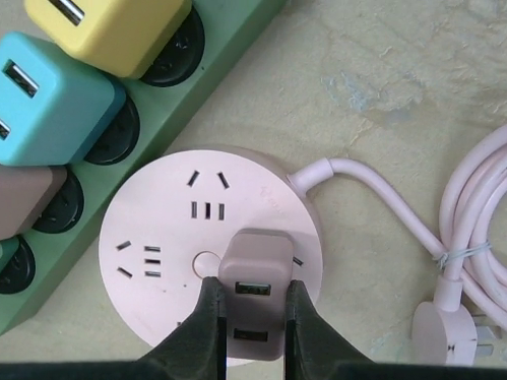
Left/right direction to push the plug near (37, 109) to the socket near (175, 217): right.
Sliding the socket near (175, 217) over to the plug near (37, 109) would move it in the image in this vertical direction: up.
